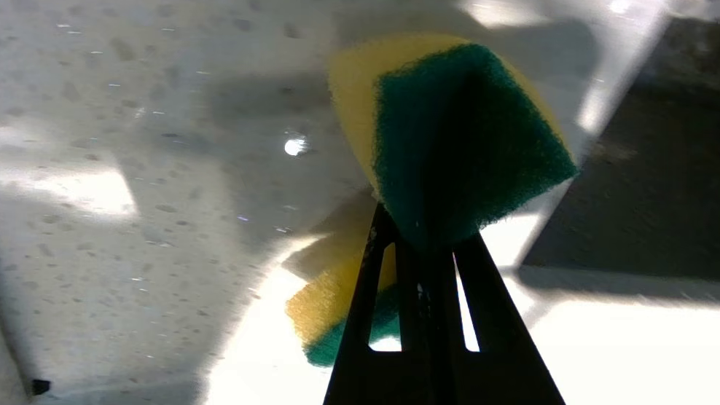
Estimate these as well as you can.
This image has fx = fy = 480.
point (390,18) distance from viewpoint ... 99 mm.
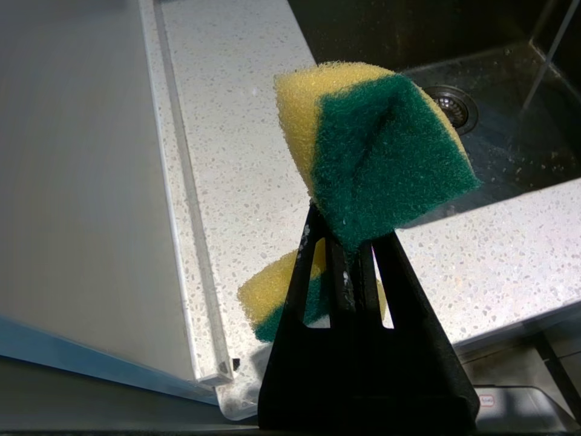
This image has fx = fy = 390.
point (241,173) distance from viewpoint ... 334 mm.
